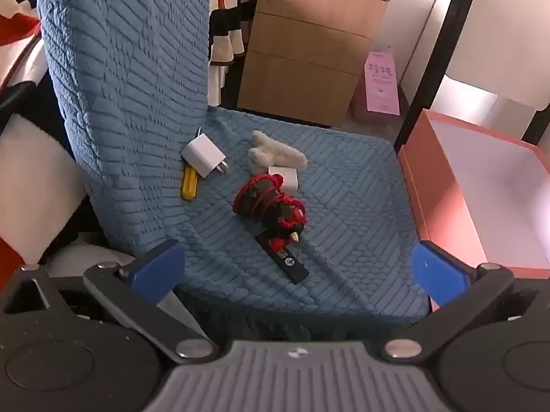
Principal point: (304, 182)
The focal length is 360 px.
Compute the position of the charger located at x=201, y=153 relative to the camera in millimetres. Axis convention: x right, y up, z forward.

(-141, 6, 481)

